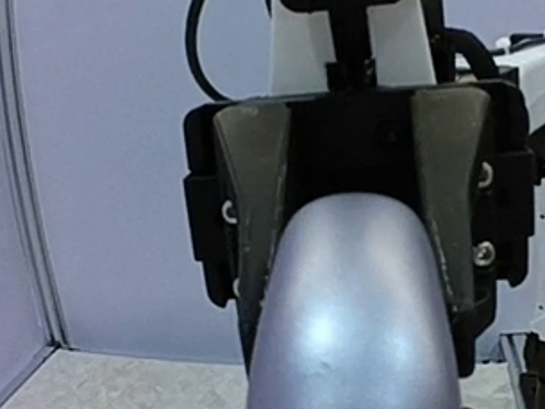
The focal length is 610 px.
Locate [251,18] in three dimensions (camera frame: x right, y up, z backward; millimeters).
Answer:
(-32, 249, -794)

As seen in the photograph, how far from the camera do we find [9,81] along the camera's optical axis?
89.3 centimetres

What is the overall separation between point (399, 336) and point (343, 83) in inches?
4.54

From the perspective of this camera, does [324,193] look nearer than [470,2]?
Yes

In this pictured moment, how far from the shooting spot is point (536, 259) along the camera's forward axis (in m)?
0.56

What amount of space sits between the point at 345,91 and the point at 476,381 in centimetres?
71.1

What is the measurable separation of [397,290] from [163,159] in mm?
831

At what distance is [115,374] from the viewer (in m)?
0.88

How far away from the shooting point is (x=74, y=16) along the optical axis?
2.791 feet

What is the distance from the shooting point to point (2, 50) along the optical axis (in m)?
0.88

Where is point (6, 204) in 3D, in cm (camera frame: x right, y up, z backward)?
(-42.6, -1.0, -91.7)

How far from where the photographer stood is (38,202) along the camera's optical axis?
3.161 feet

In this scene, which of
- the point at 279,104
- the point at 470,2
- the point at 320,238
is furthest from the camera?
the point at 470,2

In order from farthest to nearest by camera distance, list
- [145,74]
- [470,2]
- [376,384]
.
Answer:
[145,74] > [470,2] > [376,384]

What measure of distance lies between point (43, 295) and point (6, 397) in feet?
0.68

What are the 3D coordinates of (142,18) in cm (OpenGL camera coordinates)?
(-19.0, 25.9, -82.8)

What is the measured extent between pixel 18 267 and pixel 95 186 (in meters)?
0.19

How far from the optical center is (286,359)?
0.233ft

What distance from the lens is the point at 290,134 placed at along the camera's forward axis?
0.15 metres

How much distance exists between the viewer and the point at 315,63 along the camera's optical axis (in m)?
0.17

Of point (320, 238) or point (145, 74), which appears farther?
point (145, 74)

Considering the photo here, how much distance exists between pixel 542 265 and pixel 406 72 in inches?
17.64

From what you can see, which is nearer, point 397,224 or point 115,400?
point 397,224
